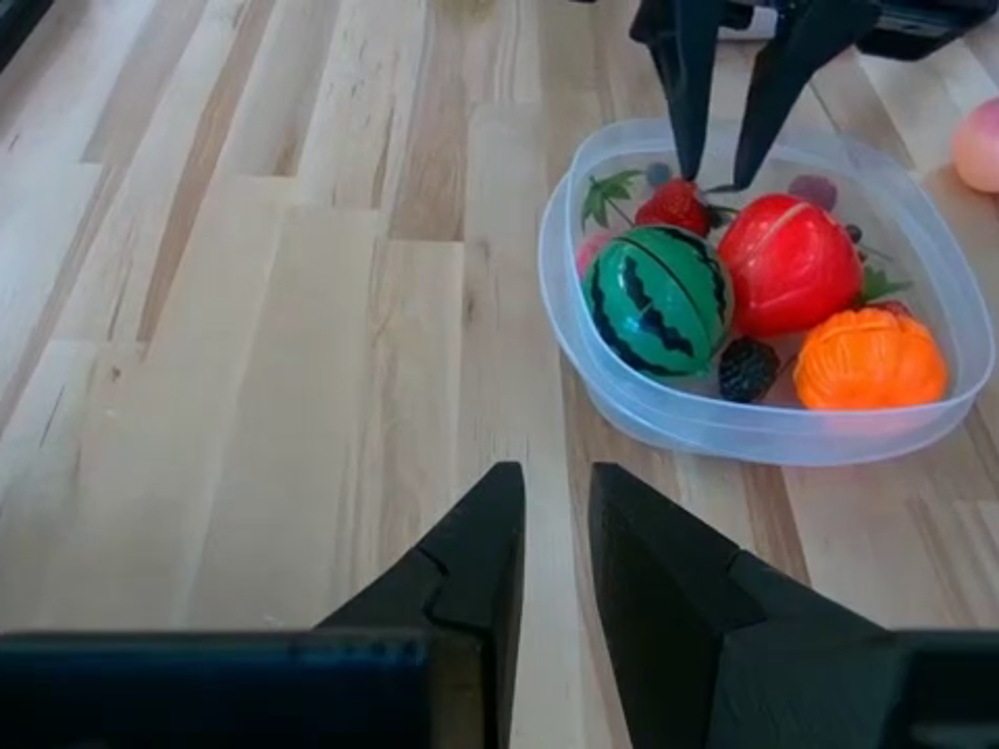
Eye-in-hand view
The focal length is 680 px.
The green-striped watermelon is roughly 55 millimeters across.
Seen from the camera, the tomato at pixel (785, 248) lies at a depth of 255 millimeters.
